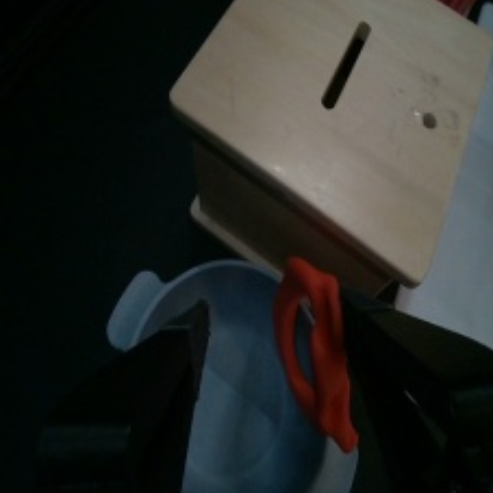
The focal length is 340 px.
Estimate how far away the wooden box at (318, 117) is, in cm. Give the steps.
True span ≈ 15.8 cm
Edge pixels: (180, 77), (459, 159)
Apparent span = √((459 - 180)² + (159 - 77)²) = 291 px
Depth = focal length × true span / apparent span = 340 × 15.8 / 291 = 18.5 cm
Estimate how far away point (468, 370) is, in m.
0.08
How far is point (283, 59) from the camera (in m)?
0.20
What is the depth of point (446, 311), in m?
0.27
